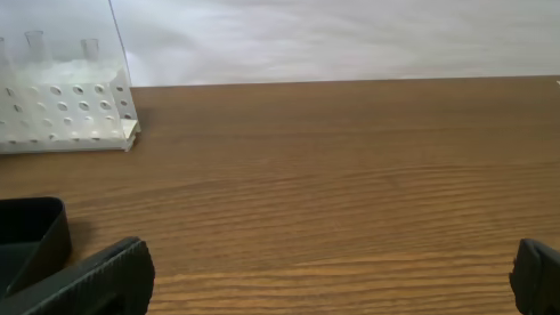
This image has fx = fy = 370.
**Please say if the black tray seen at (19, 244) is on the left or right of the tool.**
Left.

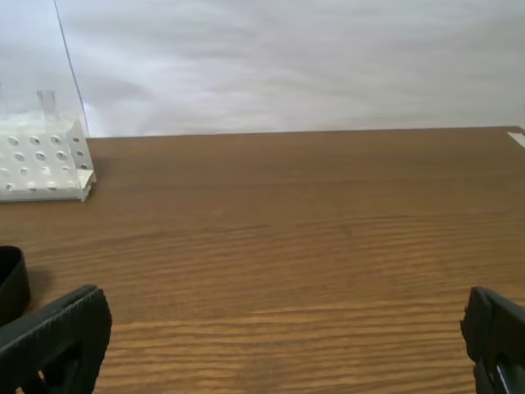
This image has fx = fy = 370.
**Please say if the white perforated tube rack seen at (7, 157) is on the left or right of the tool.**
Left.

